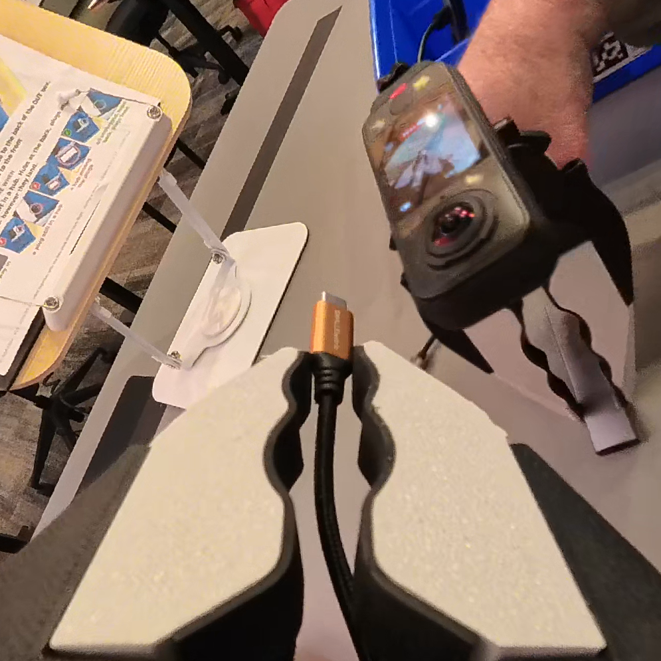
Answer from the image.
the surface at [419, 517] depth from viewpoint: 0.076 m
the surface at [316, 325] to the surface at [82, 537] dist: 0.081 m
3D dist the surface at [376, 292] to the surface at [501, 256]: 0.309 m
